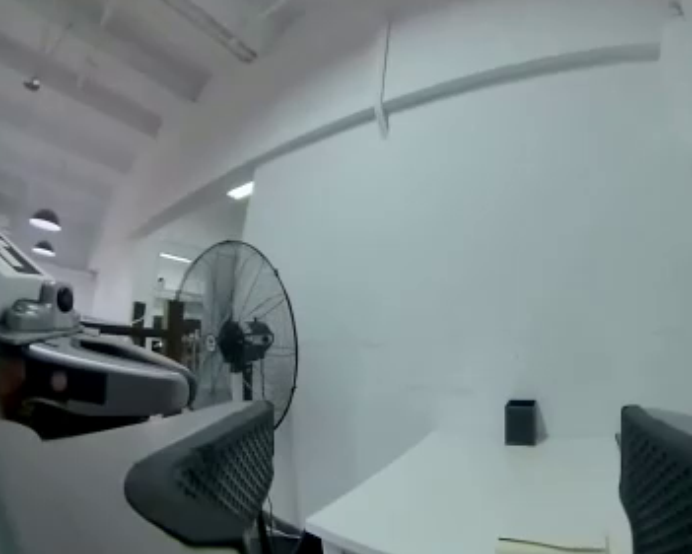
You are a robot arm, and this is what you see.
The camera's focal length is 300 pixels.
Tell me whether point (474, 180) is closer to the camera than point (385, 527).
nope
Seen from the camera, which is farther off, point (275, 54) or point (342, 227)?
point (275, 54)
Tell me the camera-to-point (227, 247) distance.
~1.33 m
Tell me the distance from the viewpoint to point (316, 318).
~1.46 m
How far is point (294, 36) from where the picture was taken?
~2.20 m
